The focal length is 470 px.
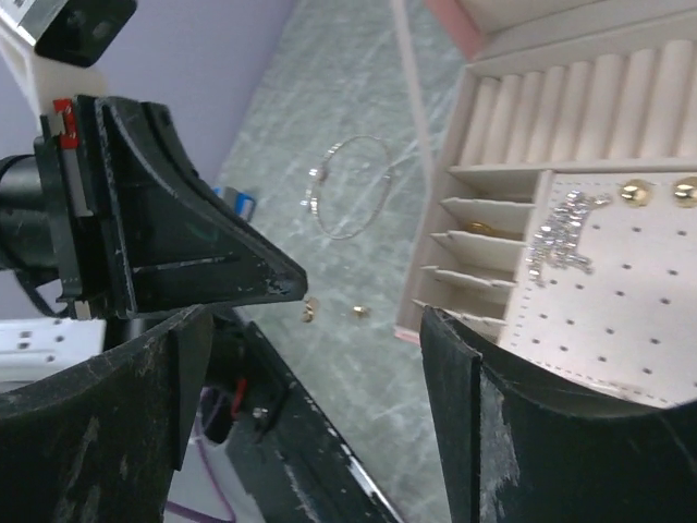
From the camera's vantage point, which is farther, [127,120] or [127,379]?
[127,120]

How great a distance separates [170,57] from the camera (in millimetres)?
628

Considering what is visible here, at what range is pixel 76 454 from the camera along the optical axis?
73 mm

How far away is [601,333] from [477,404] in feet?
0.438

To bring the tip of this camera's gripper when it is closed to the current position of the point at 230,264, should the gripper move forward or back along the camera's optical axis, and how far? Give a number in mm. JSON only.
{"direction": "forward", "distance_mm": 77}

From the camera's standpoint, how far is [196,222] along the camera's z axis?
219 mm

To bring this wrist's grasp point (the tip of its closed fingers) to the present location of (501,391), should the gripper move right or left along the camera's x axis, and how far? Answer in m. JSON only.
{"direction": "right", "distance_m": 0.036}

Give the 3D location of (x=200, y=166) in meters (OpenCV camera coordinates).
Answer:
(-0.223, -0.144, 0.705)

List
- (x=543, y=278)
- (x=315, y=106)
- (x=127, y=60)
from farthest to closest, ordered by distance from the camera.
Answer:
(x=127, y=60) > (x=315, y=106) > (x=543, y=278)

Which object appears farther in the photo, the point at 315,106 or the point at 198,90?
the point at 198,90

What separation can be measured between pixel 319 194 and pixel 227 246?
0.293 m

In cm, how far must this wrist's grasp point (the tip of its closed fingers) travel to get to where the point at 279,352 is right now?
35.5

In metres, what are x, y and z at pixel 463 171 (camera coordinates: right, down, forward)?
(0.066, -0.052, 0.275)

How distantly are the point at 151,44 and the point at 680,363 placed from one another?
0.664 meters

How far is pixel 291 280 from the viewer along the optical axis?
22.8cm

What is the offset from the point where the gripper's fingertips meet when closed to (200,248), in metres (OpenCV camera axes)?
(-0.060, -0.024, 0.074)

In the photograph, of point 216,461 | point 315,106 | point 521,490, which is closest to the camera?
point 521,490

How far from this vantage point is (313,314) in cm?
46.5

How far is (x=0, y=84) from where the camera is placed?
1.782 ft

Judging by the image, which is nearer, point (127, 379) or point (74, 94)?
point (127, 379)

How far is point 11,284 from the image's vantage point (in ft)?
2.076

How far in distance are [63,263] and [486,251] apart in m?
0.210

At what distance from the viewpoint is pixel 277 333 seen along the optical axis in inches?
19.72

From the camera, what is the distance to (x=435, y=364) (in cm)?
12.7

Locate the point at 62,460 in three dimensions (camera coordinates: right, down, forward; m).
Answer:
(-0.043, 0.030, 0.069)

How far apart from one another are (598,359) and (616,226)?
2.30 inches

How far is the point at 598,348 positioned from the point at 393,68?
1.177 ft
